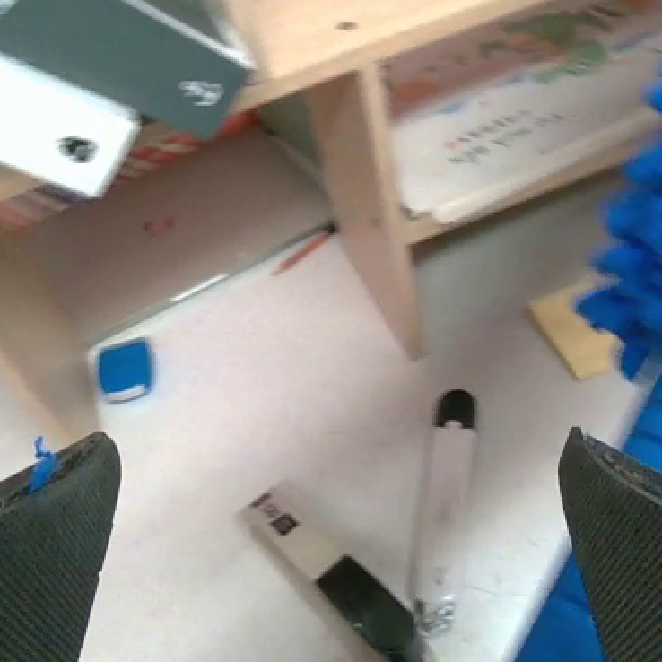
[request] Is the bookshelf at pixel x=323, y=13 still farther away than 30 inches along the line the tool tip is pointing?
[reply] no
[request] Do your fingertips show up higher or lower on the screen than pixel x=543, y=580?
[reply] higher
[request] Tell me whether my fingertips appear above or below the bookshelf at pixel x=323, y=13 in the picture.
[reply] below
